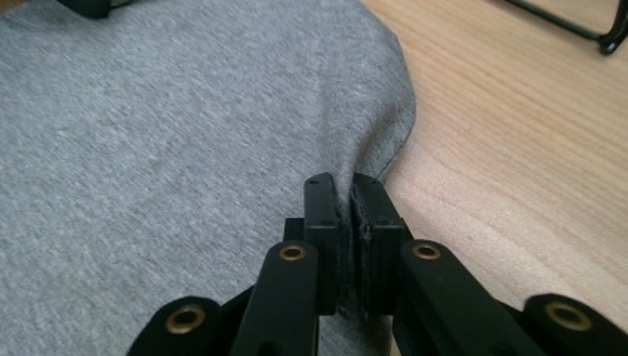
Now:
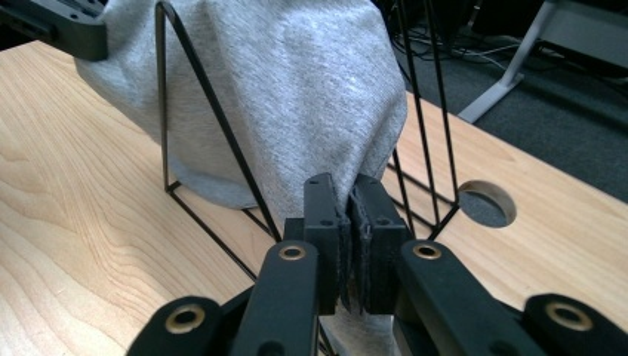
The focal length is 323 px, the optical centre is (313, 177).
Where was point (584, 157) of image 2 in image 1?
out of view
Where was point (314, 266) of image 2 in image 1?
on the gripper
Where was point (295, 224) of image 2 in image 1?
on the gripper
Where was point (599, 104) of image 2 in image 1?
out of view
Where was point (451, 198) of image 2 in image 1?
out of view
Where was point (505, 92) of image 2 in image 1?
out of view
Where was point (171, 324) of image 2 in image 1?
on the gripper
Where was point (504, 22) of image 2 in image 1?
out of view
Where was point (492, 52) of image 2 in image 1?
out of view
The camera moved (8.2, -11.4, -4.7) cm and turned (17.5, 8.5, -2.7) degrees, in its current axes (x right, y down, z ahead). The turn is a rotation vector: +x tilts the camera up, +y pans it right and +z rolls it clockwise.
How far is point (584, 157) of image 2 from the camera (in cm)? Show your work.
Same point in image 1: out of view, so can't triangulate
Depth ≈ 120.8 cm
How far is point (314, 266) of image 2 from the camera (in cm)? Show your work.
Same point in image 1: it moves with the camera, so can't triangulate
Depth ≈ 6.4 cm
